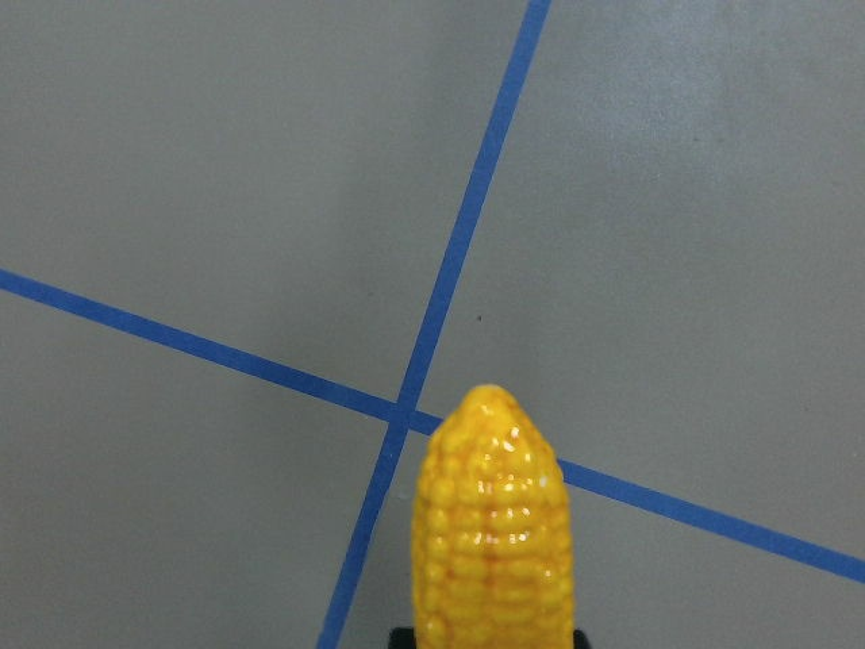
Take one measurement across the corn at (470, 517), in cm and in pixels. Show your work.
True span ≈ 3.4 cm
Opposite edges: (414, 517), (568, 517)
Span in the image = 568 − 414 = 154 px
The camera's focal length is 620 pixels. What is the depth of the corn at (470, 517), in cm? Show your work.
Distance from the camera = focal length × true span / span in the image = 620 × 3.4 / 154 = 13.7 cm
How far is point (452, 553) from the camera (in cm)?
12.8
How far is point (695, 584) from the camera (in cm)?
29.7
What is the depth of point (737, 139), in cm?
29.2
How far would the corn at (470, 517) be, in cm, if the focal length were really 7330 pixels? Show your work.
Distance from the camera = focal length × true span / span in the image = 7330 × 3.4 / 154 = 161.8 cm
